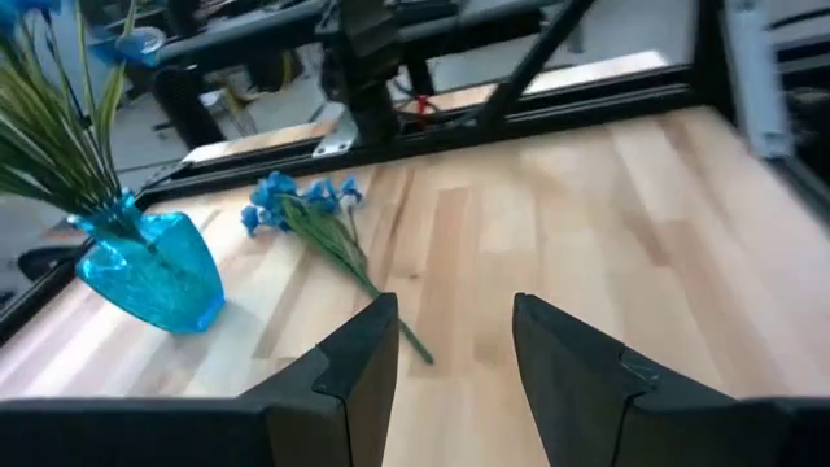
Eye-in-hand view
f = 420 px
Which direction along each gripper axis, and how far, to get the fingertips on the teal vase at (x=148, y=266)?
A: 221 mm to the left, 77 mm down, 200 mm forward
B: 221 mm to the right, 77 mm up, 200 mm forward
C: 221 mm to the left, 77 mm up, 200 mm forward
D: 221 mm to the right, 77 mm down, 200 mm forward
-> A
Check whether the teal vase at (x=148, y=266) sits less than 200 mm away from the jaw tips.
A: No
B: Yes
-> A
